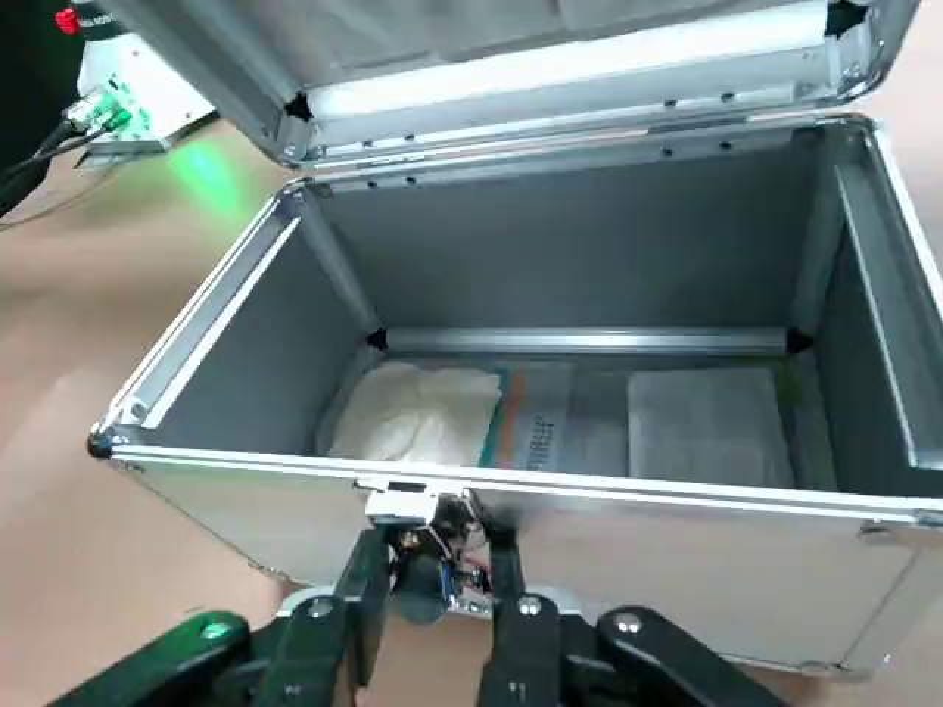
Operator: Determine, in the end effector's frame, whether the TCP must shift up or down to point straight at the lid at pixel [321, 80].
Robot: up
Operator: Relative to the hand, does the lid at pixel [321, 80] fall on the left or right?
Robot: left
